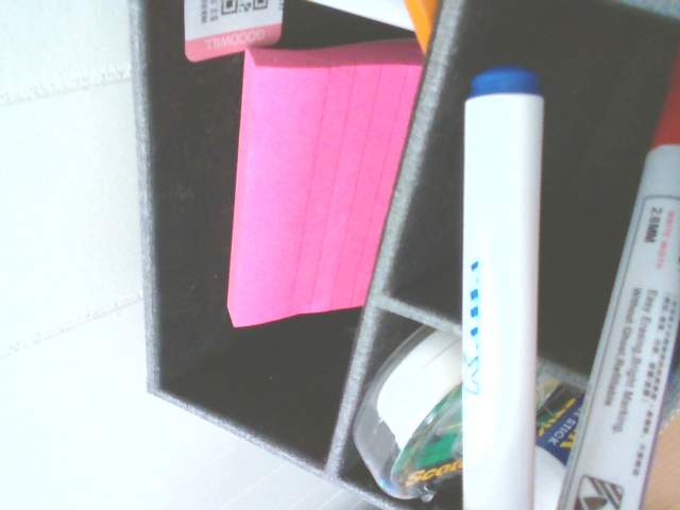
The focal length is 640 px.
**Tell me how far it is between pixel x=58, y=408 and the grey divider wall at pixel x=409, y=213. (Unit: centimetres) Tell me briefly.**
Looks like 17.8 centimeters.

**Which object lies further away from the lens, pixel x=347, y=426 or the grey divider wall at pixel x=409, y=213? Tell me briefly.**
Pixel x=347, y=426.

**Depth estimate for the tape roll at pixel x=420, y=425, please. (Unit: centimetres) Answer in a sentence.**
I'd estimate 17.9 centimeters.

